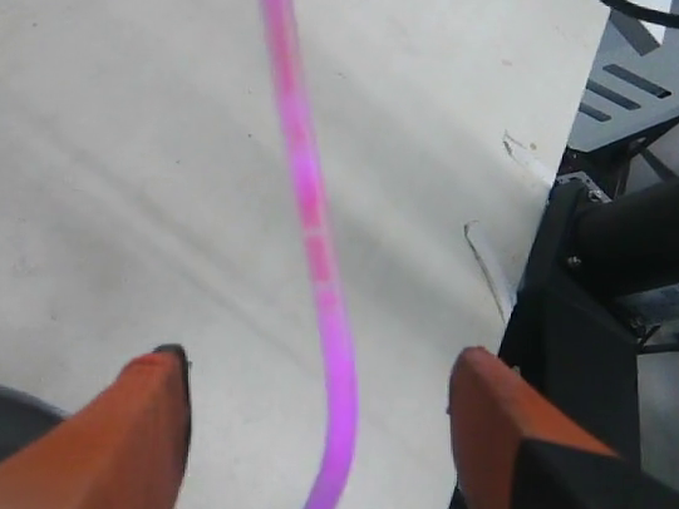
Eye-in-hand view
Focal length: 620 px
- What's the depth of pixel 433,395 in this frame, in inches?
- 14.1 inches
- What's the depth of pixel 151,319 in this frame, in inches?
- 10.9 inches
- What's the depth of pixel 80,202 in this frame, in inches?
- 10.8 inches
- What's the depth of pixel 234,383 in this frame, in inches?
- 11.5 inches
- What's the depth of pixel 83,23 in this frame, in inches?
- 11.9 inches
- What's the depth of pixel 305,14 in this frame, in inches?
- 15.4 inches
